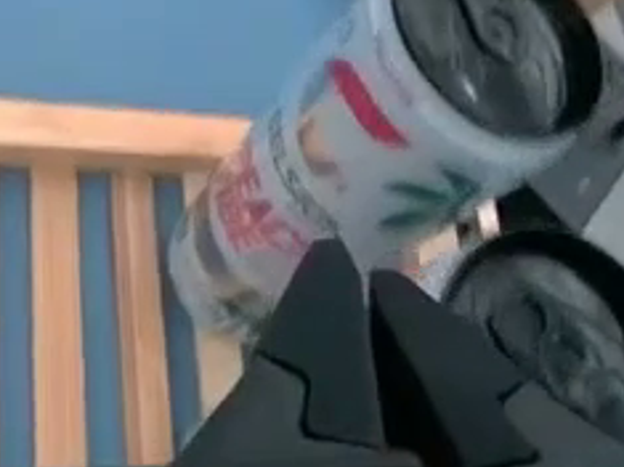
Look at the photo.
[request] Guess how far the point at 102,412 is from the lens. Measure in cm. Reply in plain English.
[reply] The point at 102,412 appears at a camera distance of 26.6 cm.
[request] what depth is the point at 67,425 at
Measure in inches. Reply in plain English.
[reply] The point at 67,425 lies at roughly 10.2 in from the camera.
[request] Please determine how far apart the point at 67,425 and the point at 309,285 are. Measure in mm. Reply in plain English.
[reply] Going straight from the point at 67,425 to the point at 309,285 covers 188 mm.
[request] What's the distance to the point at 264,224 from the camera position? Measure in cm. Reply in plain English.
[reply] The distance from the camera to the point at 264,224 is 22.4 cm.
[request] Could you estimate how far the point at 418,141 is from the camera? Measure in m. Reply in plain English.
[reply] In this image, the depth of the point at 418,141 is roughly 0.174 m.
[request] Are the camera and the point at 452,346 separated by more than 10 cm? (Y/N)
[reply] N
